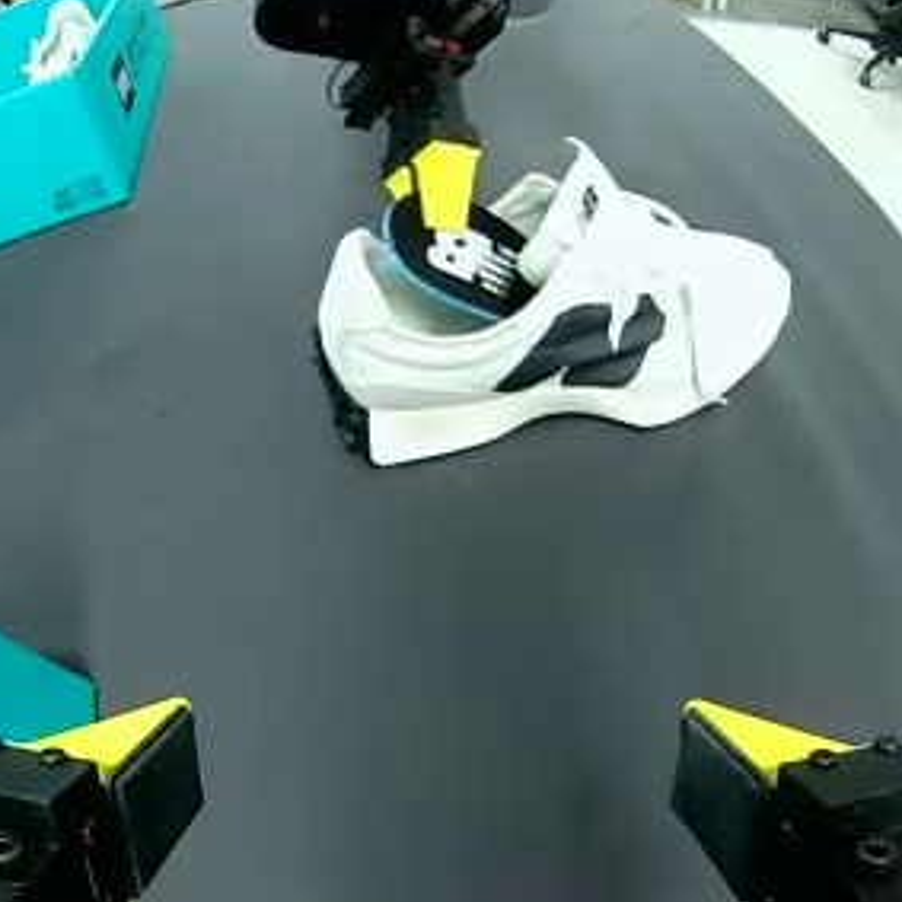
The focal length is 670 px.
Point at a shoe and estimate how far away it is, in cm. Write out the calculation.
Position in the image: (654, 313)
Edges: (534, 176), (568, 413)
Size in pixels = √((568 − 534)² + (413 − 176)²) = 239 px
Physical size ≈ 13.0 cm
Distance = focal length × physical size ÷ size in pixels = 670 × 13.0 ÷ 239 = 36.4 cm
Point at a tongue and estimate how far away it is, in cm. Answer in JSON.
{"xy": [591, 189], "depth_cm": 29.8}
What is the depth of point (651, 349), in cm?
34.4
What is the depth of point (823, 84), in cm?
205.0
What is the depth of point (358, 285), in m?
0.313
